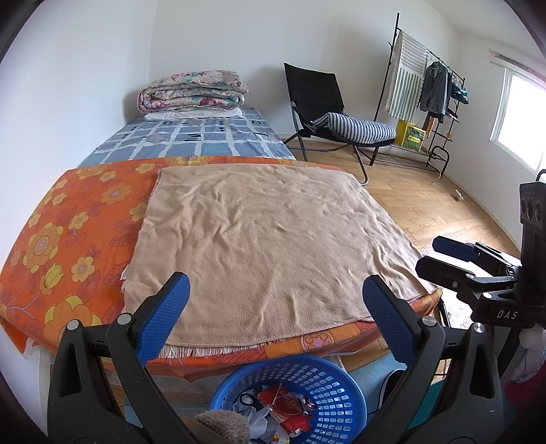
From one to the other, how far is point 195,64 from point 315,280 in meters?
1.909

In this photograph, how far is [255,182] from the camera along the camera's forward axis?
572 millimetres

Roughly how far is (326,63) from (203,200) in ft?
6.276

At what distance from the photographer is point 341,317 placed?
12.10 inches

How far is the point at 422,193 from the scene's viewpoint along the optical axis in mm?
1583

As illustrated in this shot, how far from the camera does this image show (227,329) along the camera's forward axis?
264 millimetres

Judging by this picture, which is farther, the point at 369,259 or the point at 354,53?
the point at 354,53

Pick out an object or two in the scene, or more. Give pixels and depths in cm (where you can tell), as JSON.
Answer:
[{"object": "trash", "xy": [283, 408]}, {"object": "tan blanket", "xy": [266, 238], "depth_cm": 41.5}, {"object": "blue basket", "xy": [327, 382], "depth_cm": 29.8}]

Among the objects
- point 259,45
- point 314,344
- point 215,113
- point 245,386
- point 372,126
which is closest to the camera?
point 314,344

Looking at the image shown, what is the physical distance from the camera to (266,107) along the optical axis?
5.835 feet

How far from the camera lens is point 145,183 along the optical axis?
1.684 feet

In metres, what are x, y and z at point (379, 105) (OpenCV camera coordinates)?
(0.998, -1.046, 1.612)

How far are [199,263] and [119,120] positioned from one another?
1266 mm

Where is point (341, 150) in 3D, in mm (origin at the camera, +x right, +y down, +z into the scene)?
(686, -671, 2012)

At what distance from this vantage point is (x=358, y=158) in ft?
4.942

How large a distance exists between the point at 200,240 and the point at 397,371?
26.62 inches

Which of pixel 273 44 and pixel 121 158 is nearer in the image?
pixel 121 158

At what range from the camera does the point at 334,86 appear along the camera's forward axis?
160.1cm
